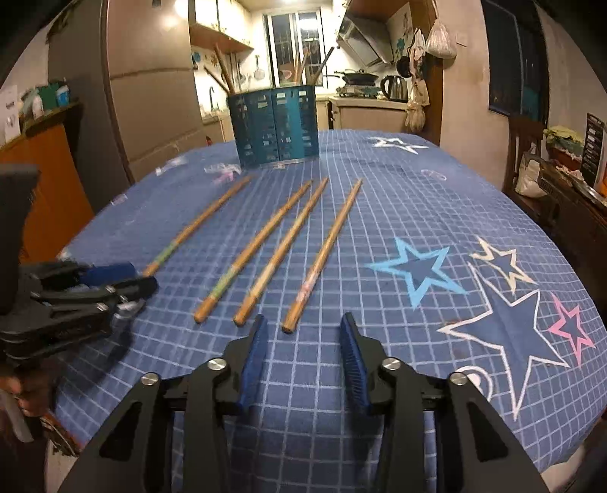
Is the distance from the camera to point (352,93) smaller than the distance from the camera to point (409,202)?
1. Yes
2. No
2
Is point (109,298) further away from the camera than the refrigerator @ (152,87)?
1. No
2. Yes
1
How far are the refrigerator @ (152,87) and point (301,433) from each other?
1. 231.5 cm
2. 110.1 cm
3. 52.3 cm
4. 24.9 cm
2
